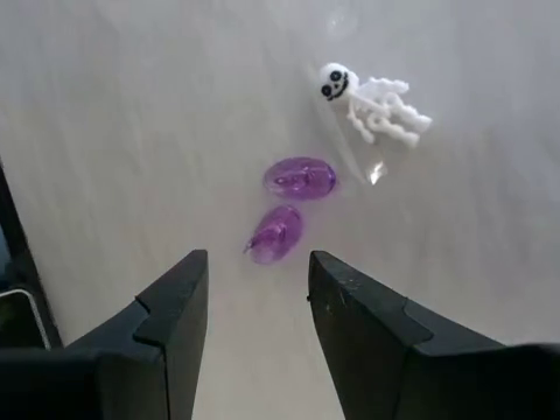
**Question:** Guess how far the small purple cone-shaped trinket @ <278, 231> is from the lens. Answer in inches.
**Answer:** 5.2 inches

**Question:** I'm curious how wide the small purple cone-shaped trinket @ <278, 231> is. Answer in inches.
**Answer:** 0.5 inches

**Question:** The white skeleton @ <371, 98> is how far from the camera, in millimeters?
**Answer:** 108 millimeters

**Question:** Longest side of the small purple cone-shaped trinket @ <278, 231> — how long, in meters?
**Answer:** 0.024 meters

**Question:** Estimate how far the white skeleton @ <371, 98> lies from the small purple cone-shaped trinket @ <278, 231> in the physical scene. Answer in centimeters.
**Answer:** 5.2 centimeters

